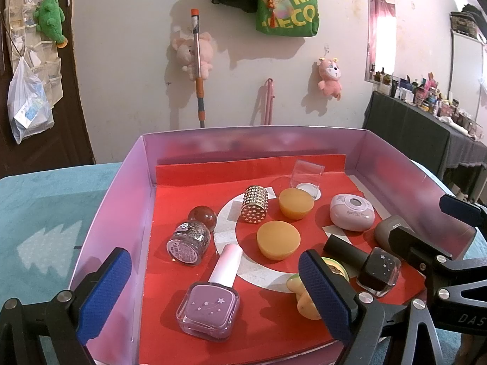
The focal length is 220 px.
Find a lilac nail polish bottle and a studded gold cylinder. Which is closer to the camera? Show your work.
Lilac nail polish bottle: at (206, 313), depth ≈ 11.6 cm
Studded gold cylinder: at (255, 198), depth ≈ 20.4 cm
Comparison: 11.6 < 20.4
Closer: lilac nail polish bottle
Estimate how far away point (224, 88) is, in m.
1.063
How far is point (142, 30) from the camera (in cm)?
83.5
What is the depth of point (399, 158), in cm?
19.6
